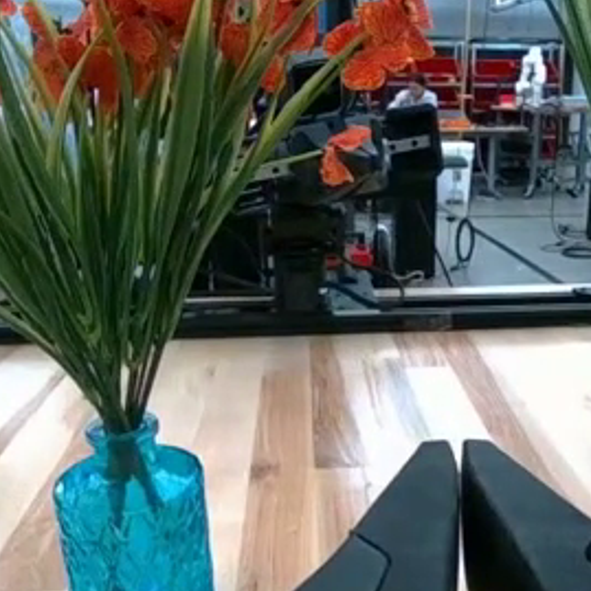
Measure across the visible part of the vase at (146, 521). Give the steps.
Physical span ≈ 5.8 cm
Edges: (61, 530), (205, 515)
Apparent span = √((205 - 61)² + (530 - 515)²) = 145 px
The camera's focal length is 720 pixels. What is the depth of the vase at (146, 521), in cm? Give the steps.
Depth = focal length · physical span / apparent span = 720 · 5.8 / 145 = 28.8 cm
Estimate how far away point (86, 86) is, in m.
0.25
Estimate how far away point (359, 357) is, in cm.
65.0
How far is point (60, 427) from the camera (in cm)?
52.4
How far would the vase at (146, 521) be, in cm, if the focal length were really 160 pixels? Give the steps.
Depth = focal length · physical span / apparent span = 160 · 5.8 / 145 = 6.4 cm
